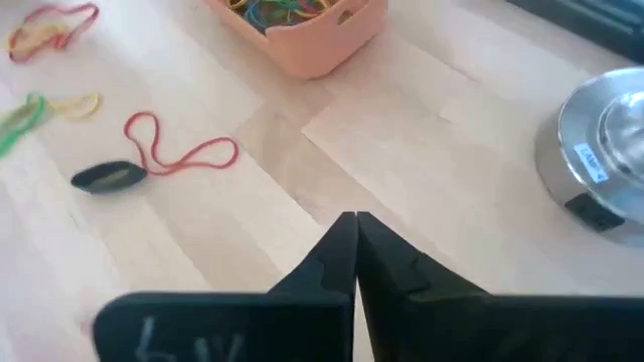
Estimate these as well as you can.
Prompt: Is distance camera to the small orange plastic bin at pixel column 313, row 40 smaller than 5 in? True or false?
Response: false

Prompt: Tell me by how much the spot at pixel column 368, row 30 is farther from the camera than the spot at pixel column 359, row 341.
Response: approximately 3.2 in

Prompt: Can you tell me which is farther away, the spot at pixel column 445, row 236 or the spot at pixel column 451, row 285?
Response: the spot at pixel column 445, row 236

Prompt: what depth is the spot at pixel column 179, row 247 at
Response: approximately 10.5 in

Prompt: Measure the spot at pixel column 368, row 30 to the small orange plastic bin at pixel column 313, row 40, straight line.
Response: approximately 2.9 in

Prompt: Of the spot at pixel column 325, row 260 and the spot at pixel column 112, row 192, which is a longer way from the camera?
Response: the spot at pixel column 112, row 192

